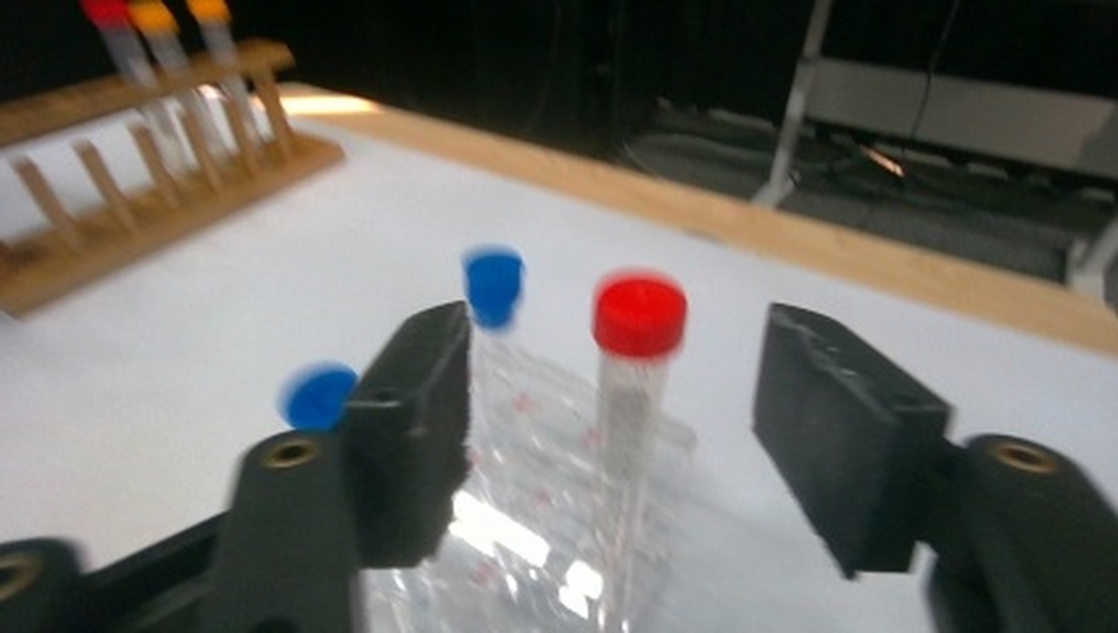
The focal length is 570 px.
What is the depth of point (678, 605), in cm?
19.9
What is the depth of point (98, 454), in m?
0.25
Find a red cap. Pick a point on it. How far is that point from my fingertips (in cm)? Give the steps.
Where the fingertips would meet: at (602, 359), depth ~ 11.2 cm
Red cap: at (642, 301), depth ~ 12.5 cm
Forward = object depth - fingertip depth = 12.5 - 11.2 = 1.3 cm
Right of the fingertips ~ 1.0 cm
Down from the fingertips ~ -1.2 cm
Total distance = sqrt(forward**2 + right**2 + down**2) = sqrt(1.3**2 + 1.0**2 + (-1.2)**2) = 2.0 cm
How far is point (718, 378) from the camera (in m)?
0.28
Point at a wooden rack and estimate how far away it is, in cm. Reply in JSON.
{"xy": [96, 241], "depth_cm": 35.3}
